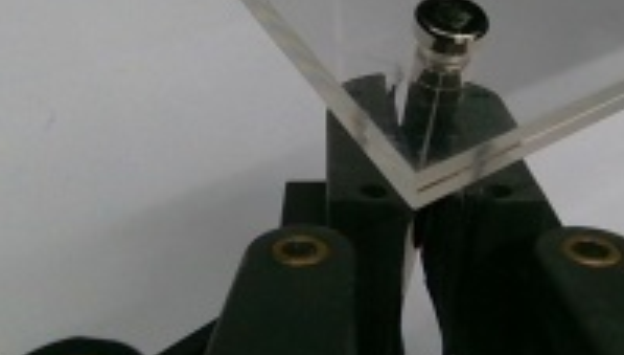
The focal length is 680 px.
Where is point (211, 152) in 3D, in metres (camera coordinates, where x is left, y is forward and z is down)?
(0.020, 0.140, -0.005)

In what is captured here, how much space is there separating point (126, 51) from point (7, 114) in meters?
0.03

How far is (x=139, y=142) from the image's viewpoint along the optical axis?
0.14 meters

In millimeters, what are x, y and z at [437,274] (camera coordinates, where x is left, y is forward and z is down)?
(-17, 89, 13)

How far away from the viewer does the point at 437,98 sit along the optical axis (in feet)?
0.28

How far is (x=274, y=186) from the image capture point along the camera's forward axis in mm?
138

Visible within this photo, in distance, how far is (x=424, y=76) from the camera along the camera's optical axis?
0.279 ft

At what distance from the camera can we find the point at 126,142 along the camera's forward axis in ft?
0.45

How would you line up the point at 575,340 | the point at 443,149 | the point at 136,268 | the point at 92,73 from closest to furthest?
the point at 575,340 < the point at 443,149 < the point at 136,268 < the point at 92,73

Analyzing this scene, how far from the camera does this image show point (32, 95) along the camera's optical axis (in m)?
0.14

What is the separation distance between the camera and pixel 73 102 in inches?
5.54

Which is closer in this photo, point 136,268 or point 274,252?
point 274,252

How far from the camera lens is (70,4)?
154 millimetres

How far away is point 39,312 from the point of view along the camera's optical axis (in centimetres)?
11.8

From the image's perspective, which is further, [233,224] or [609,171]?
[609,171]

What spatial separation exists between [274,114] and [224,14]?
1.19 inches

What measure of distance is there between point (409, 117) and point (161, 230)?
2.41 inches

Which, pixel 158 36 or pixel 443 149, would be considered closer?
pixel 443 149

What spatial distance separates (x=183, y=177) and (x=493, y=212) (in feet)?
0.24

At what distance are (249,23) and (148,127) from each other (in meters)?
0.04

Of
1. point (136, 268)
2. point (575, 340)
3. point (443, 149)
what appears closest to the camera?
point (575, 340)

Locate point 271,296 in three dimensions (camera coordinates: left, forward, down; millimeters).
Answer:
(4, 67, 11)
